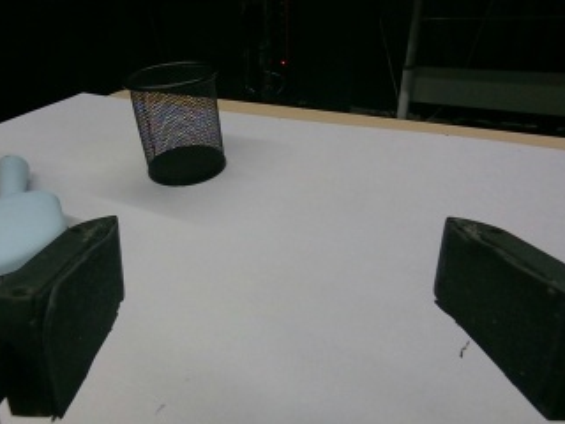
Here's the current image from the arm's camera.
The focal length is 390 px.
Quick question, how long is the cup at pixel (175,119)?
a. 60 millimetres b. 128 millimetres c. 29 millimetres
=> b
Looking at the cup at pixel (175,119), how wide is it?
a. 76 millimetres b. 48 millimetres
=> a
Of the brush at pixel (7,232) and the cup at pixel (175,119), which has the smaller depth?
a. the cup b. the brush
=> b
